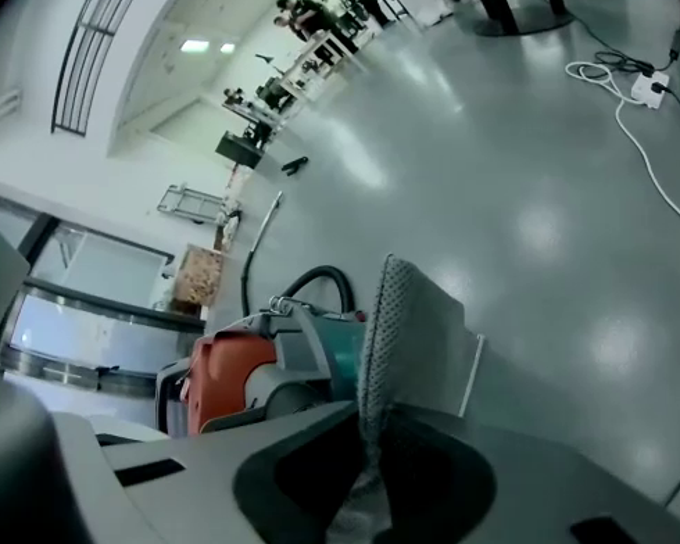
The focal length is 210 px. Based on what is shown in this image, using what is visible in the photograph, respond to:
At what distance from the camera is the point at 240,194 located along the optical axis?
3.25 metres

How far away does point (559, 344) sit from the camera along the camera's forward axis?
0.818 ft

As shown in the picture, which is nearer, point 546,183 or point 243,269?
point 546,183

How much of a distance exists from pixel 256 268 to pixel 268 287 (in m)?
0.35

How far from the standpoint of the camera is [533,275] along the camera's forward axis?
326mm

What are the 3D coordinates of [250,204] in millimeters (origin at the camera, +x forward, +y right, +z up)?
(2376, -1041, 787)

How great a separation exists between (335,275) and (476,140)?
2.093 feet

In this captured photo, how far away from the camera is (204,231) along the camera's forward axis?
3117 millimetres

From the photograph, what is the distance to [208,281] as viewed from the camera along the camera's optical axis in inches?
99.28

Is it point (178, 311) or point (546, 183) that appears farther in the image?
point (178, 311)

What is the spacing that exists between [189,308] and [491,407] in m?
3.38

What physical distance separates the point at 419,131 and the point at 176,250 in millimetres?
3249

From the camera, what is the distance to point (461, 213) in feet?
1.63

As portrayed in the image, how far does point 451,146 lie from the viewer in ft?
1.91

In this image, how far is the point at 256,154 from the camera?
14.694 feet

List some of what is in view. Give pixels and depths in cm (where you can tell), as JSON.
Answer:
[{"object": "floor", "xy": [547, 217], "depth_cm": 32.8}, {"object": "vacuum", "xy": [247, 371]}]

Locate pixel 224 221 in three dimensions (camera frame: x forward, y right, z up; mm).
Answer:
(3136, -1805, 807)

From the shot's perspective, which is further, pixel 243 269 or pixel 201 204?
pixel 201 204
